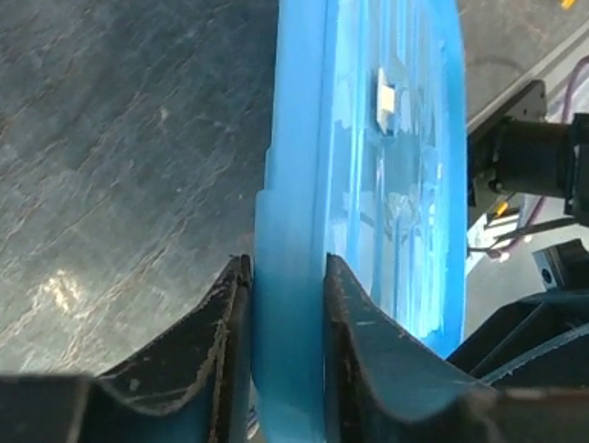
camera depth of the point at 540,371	17.7 cm
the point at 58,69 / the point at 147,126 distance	4.8 cm
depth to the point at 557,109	63.0 cm
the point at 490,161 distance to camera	51.0 cm
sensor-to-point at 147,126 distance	27.7 cm
